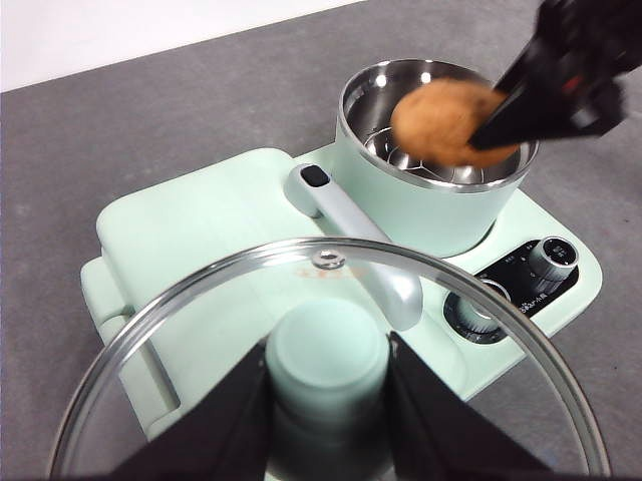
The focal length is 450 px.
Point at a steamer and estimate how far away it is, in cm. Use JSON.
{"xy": [430, 189], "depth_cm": 31.2}
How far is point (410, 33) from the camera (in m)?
0.717
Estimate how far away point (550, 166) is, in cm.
55.3
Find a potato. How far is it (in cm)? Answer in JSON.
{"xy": [440, 120], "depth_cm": 33.9}
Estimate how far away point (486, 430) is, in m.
0.076
